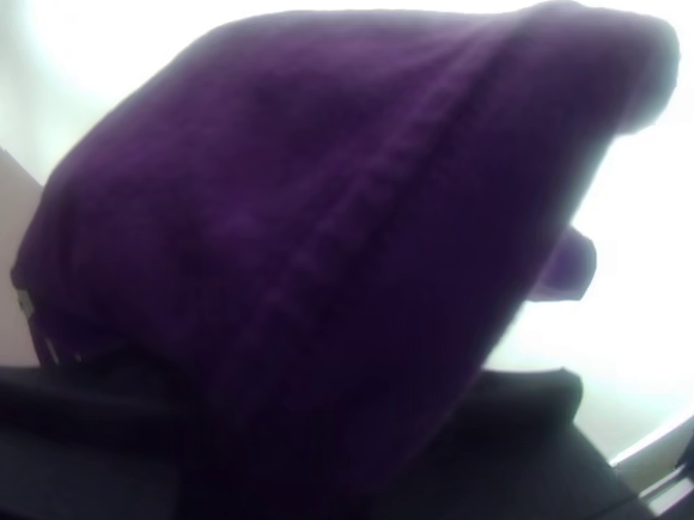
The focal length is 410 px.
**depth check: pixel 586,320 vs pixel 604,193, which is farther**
pixel 586,320

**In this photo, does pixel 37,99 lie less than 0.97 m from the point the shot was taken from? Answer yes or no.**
yes

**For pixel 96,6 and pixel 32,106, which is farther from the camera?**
pixel 32,106

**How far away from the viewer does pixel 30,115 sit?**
0.637 m

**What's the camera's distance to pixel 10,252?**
0.420 m

